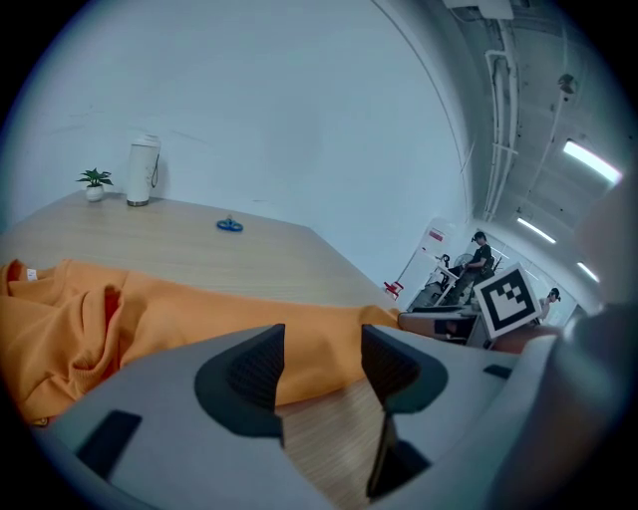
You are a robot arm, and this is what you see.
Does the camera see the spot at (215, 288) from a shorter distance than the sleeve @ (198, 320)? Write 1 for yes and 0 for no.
0

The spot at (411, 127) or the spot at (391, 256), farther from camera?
the spot at (391, 256)

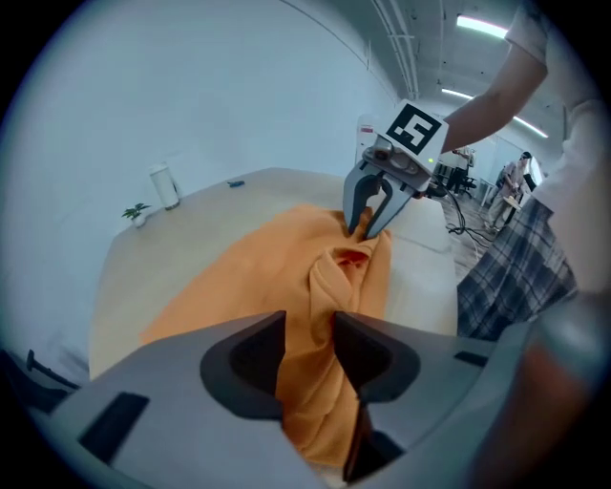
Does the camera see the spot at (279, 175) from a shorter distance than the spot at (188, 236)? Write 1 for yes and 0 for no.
0

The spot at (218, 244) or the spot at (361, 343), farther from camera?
the spot at (218, 244)

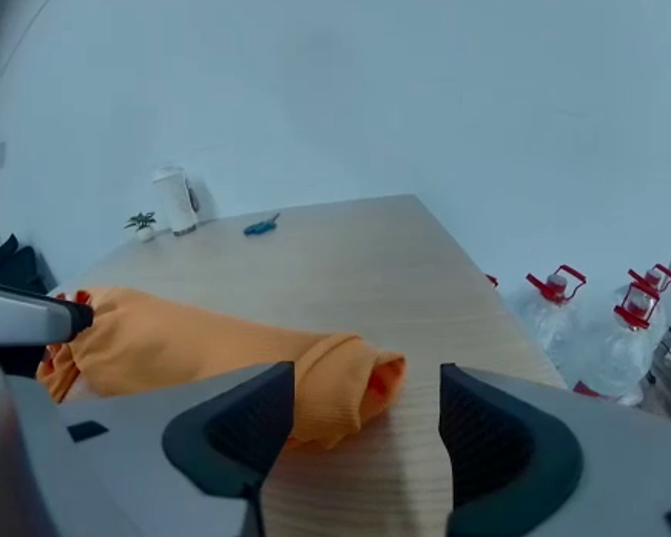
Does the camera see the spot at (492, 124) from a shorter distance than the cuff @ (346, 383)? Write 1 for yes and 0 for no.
0

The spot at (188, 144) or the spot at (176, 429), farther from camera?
the spot at (188, 144)

